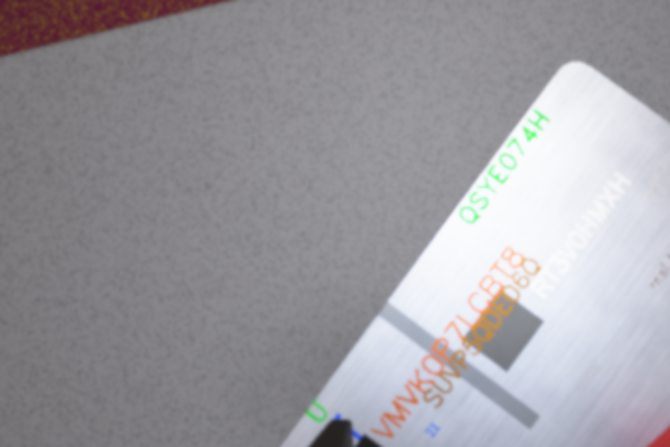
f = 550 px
How far is pixel (x=533, y=129) from the fingertips, broken down into sideways, up-down and forward-back, in inches? Digits only. Count right and up and forward as positive.
Answer: (1.3, 3.2, 5.4)
